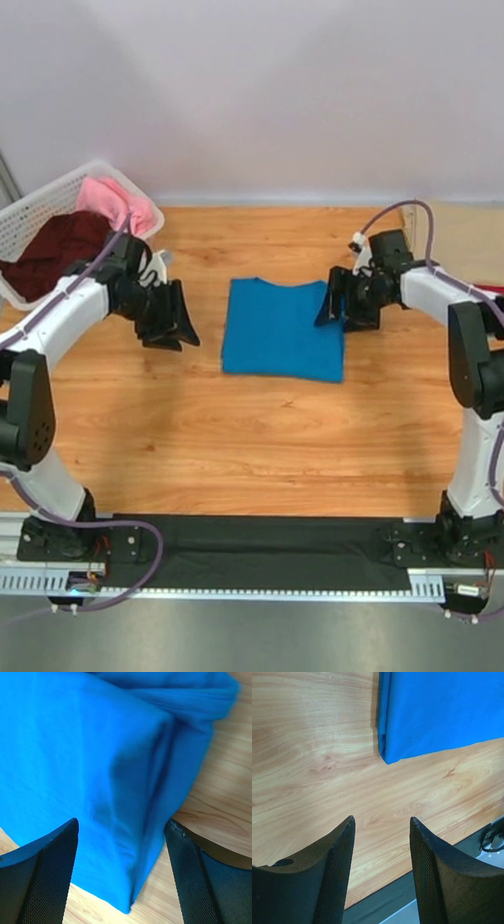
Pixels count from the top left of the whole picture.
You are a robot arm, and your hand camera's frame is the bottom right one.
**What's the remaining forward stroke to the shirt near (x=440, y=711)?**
0.137 m.

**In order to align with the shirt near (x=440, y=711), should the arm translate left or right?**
Right.

